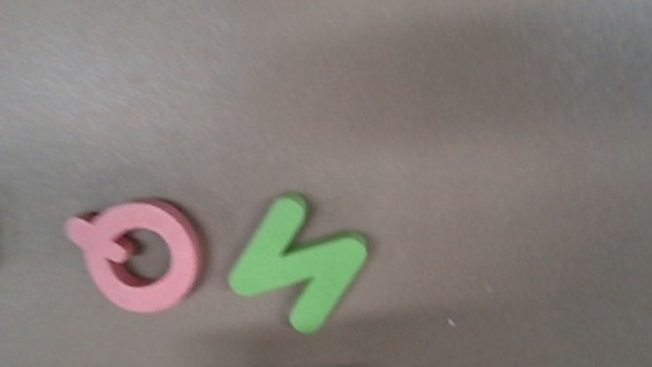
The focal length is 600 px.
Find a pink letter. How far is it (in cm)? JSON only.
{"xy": [99, 235], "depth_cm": 17.0}
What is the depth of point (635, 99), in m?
0.161
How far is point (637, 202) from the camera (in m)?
0.167
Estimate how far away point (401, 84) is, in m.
0.163
